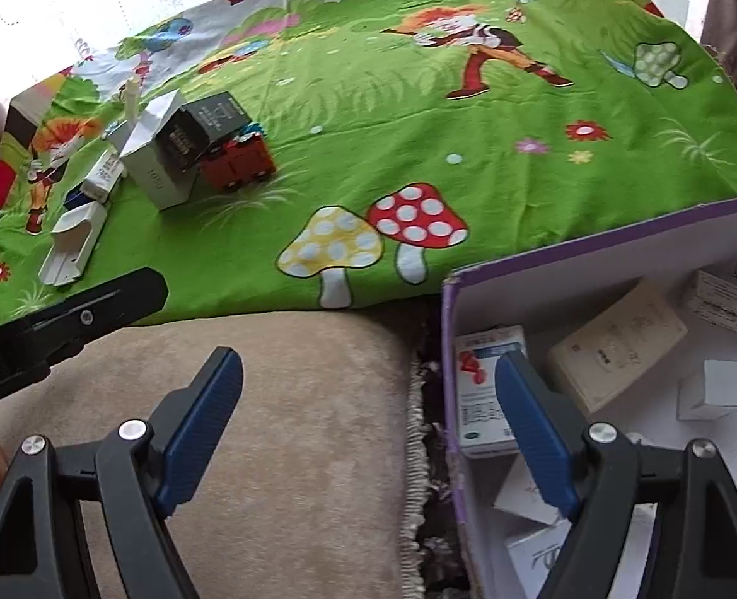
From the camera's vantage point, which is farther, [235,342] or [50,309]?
[235,342]

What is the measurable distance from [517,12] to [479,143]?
0.280m

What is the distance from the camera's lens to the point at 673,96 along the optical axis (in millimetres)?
227

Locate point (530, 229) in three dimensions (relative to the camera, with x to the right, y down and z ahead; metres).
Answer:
(0.092, -0.038, 0.205)

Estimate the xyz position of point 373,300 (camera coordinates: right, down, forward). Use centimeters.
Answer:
(0.3, 0.1, 22.2)

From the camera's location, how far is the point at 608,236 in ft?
0.603

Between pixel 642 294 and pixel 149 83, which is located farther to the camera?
pixel 149 83

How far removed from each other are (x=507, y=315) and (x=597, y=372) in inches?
2.76

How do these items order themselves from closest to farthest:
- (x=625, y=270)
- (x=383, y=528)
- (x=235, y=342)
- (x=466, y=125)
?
(x=383, y=528) < (x=235, y=342) < (x=625, y=270) < (x=466, y=125)

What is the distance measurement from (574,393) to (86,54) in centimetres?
95.8

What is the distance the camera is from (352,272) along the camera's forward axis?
217 millimetres

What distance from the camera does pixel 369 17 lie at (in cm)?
43.4

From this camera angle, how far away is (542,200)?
212 mm

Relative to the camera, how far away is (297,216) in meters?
0.252

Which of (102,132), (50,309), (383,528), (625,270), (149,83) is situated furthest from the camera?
(149,83)

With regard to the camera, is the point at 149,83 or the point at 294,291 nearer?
the point at 294,291

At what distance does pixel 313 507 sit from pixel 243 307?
0.133 metres

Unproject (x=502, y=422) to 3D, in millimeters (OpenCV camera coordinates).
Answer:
(68, 65, 186)

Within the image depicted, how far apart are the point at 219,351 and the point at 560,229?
18.5cm

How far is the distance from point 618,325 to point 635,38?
0.934 feet

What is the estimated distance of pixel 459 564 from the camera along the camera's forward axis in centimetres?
16.6

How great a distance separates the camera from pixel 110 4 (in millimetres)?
471

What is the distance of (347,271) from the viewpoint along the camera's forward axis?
0.715ft
